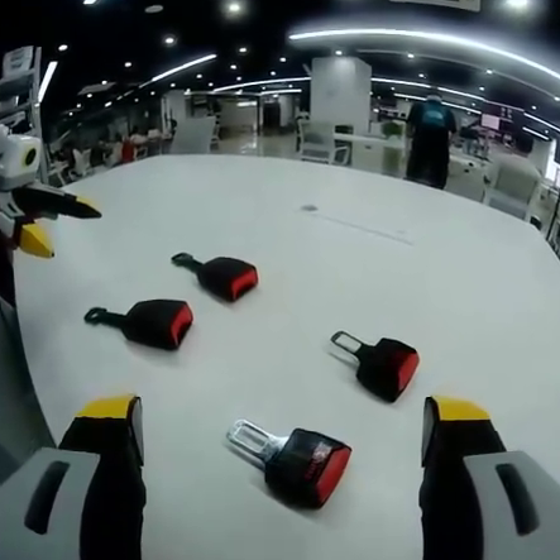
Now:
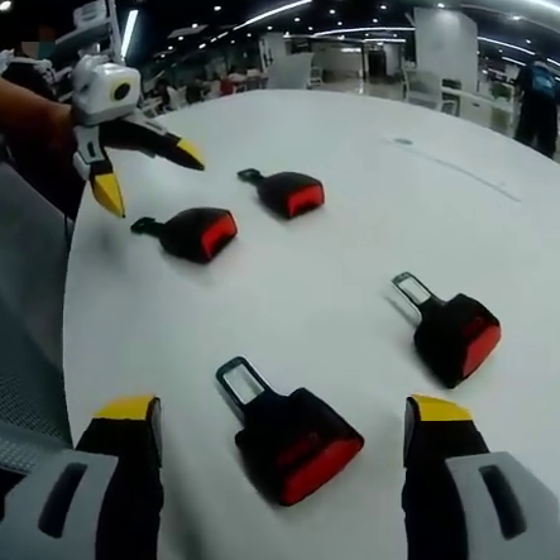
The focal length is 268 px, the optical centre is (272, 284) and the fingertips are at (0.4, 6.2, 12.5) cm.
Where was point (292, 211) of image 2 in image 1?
[235, 294]
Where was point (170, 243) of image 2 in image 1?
[135, 334]
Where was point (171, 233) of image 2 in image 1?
[135, 325]
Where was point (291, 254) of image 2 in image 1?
[244, 332]
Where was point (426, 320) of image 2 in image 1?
[363, 362]
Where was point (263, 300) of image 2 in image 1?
[235, 373]
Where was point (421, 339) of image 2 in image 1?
[362, 376]
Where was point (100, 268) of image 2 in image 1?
[61, 358]
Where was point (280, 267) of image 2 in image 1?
[238, 344]
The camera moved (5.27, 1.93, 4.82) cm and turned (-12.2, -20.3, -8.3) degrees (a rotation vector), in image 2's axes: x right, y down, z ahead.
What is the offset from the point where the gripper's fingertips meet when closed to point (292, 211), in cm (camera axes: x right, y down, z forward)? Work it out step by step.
In image 1: (235, 294)
Lens distortion: small
Without the rotation = (235, 294) rotated by (12.2, 20.3, 8.3) degrees = (335, 237)
Parallax in x = 335 - 292 = 43 px
Pixels from centre = 335 - 272 = 63 px
Depth = (focal length × move right - pixels from centre × move ahead) / parallax = (268 × 5.27 - 63 × 4.82) / 43 = (1412.36 - 303.66) / 43 = 1108.7 / 43 = 25.8 cm
Right of the camera ≈ 2.0 cm
Down from the camera ≈ -7.2 cm
Offset = (right, down, depth) - fingertips = (2.0, -7.2, 25.8) - (0.4, 6.2, 12.5) = (1.6, -13.4, 13.3) cm
Would the fingertips close on that exact spot? no
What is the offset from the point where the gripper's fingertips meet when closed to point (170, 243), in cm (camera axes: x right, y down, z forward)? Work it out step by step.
In image 1: (135, 334)
Lens distortion: too large to triangulate
Estimated depth ≈ 25.5 cm
Right of the camera ≈ -10.4 cm
Down from the camera ≈ -4.2 cm
Offset = (right, down, depth) - fingertips = (-10.4, -4.2, 25.5) - (0.4, 6.2, 12.5) = (-10.8, -10.4, 13.0) cm
Would the fingertips close on that exact spot? no
